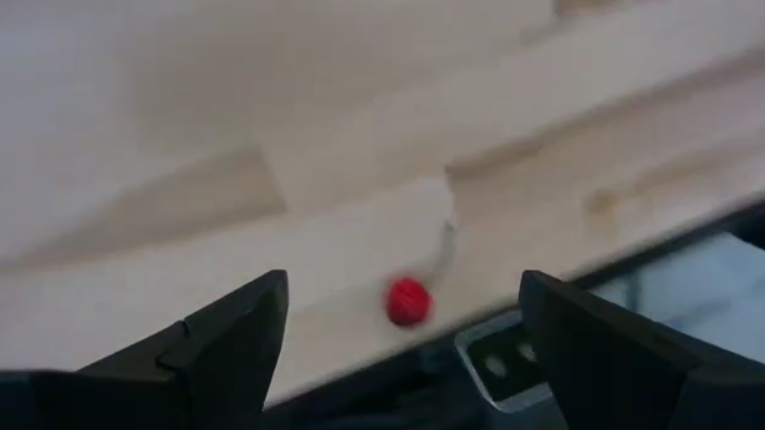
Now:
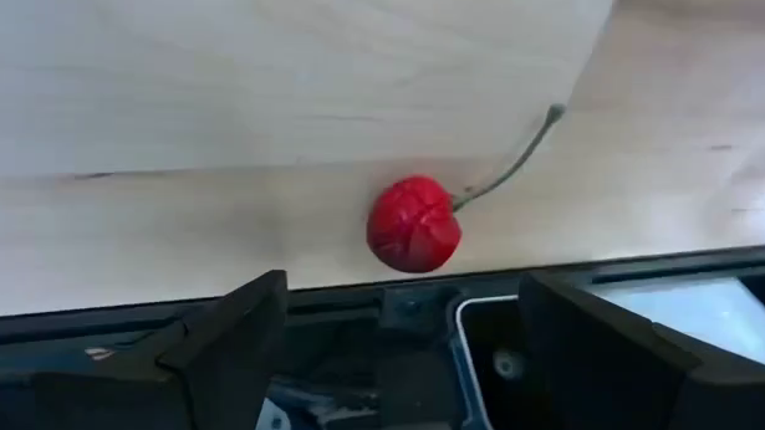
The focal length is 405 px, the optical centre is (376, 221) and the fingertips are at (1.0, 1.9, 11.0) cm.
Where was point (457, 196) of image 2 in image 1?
[427, 278]
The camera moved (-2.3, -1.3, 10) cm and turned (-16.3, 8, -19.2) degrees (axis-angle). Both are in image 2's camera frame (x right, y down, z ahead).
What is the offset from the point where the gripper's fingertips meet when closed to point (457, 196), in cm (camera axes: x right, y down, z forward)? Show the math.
Match in image 1: (427, 278)
Lens distortion: small
With the camera's turn undone = (427, 278) rotated by (16.3, -8, 19.2) degrees = (369, 168)
Shift in x = 369 - 457 = -88 px
Pixels from centre = 369 - 376 = -7 px
Depth = (focal length · move right - pixels from centre · move ahead) / shift = (405 · (-2.3) - (-7) · 10) / (-88) = (-931.5 - (-70)) / (-88) = -861.5 / (-88) = 9.8 cm
Right of the camera = (x - centre x) · depth / focal length = (457 - 376) · 9.8 / 405 = 2.0 cm
Down from the camera = (y - centre y) · depth / focal length = (196 - 221) · 9.8 / 405 = -0.6 cm
From the fingertips = (right, down, depth) - fingertips = (2.0, -0.6, 9.8) - (1.0, 1.9, 11.0) = (1.0, -2.5, -1.2) cm
Between the fingers? no
